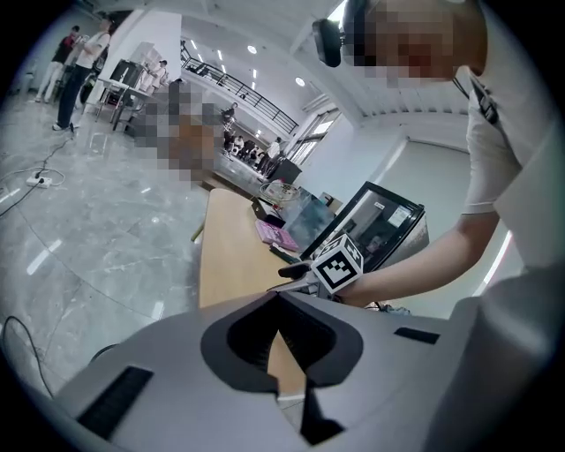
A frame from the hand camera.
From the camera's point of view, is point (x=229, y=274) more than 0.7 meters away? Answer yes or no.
No.
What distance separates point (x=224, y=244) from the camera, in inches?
16.4 inches.
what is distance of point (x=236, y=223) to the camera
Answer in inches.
22.7 inches.
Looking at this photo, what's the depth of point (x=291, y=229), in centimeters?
176.3 centimeters.
